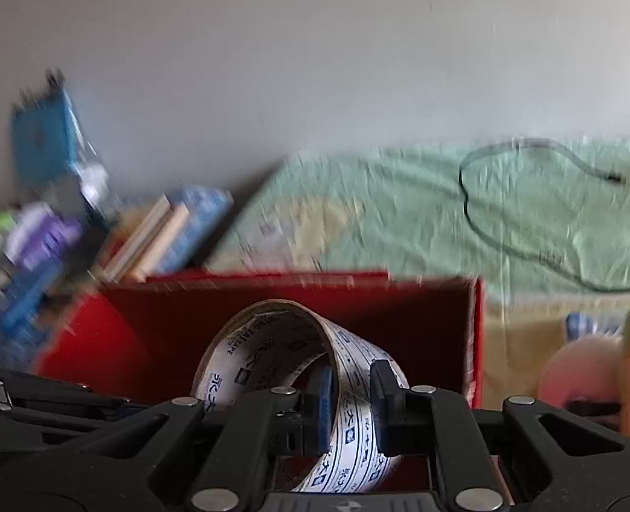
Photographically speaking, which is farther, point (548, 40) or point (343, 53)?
point (343, 53)

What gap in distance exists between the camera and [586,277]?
37.0 centimetres

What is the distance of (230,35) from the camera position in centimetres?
63.8

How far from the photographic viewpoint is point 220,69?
680mm

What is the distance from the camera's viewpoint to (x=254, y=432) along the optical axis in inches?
3.02

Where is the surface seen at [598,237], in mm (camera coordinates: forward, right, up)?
(405, 294, 19)

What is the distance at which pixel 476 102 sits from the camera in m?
0.580

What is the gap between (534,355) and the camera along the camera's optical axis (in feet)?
1.051

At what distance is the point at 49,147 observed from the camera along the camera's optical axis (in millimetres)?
798

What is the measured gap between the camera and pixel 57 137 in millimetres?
784

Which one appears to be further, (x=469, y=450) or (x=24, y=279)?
(x=24, y=279)

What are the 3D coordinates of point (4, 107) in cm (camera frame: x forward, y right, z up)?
(89.5, -79.1, 36.8)

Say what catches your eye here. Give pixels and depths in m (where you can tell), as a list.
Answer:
- bedsheet (410, 205): 0.537 m
- red box (430, 332): 0.265 m
- tape roll (350, 410)

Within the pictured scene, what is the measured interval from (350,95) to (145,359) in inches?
18.28

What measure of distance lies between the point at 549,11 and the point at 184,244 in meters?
0.604

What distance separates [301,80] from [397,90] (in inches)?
5.77

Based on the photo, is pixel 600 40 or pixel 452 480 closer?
pixel 452 480

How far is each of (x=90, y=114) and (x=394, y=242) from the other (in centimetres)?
69.7
